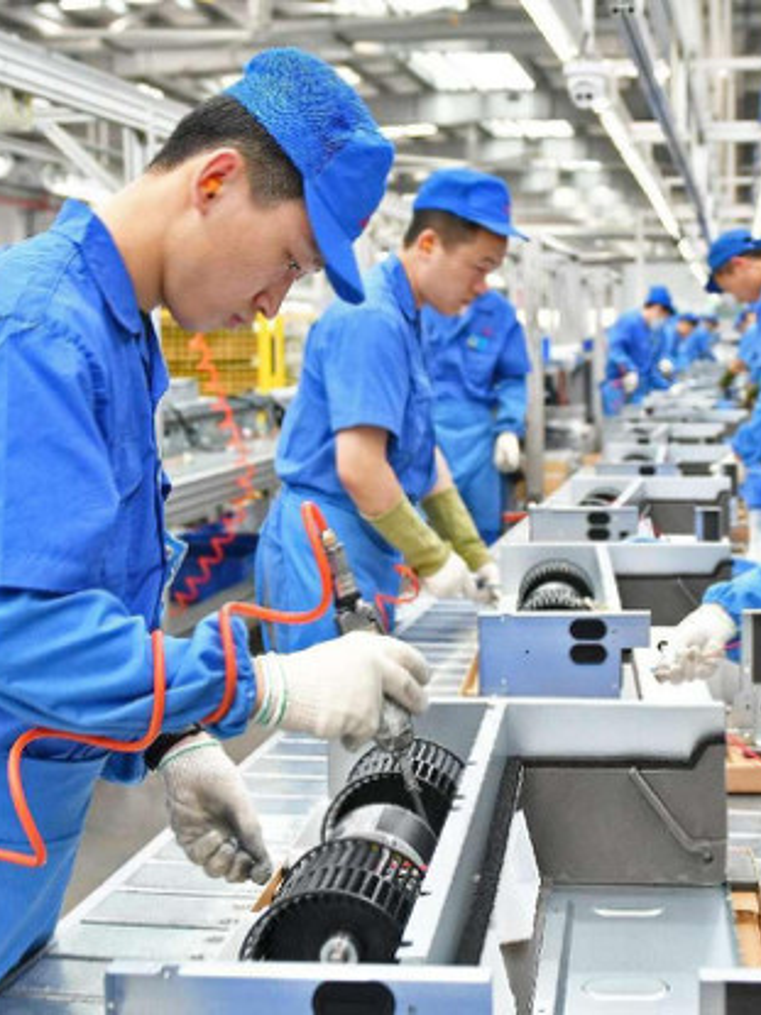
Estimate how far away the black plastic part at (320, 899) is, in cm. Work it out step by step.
Opposite edges: (240, 957), (423, 870)
Real span ≈ 18.1 cm
Apparent span = √((423 − 240)² + (957 − 870)²) = 203 px
Focal length ≈ 1260 px
Distance from the camera = focal length × real span ÷ apparent span = 1260 × 18.1 ÷ 203 = 112.3 cm
